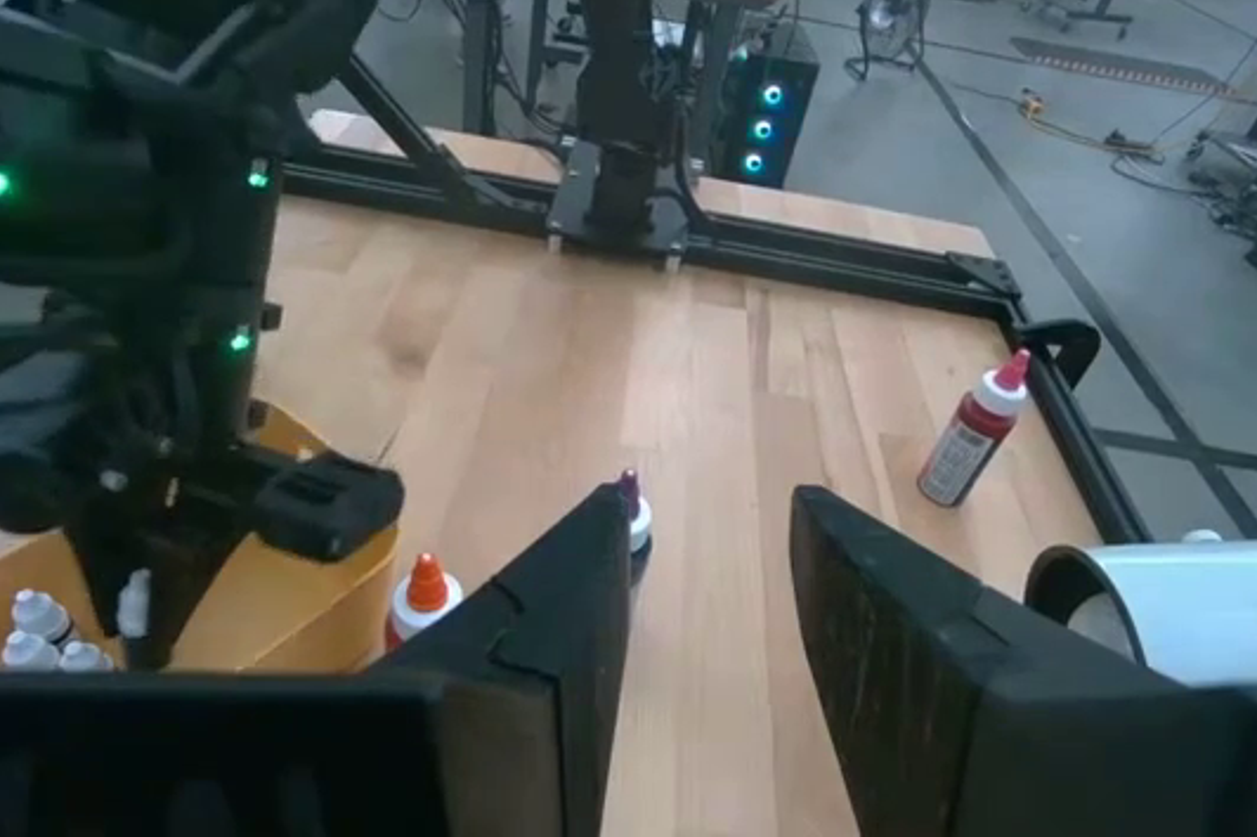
true width of the bottle at (993, 403) - 3.4 centimetres
the bottle at (993, 403) longest visible dimension - 11.6 centimetres
the bottle at (993, 403) camera depth - 47.3 centimetres
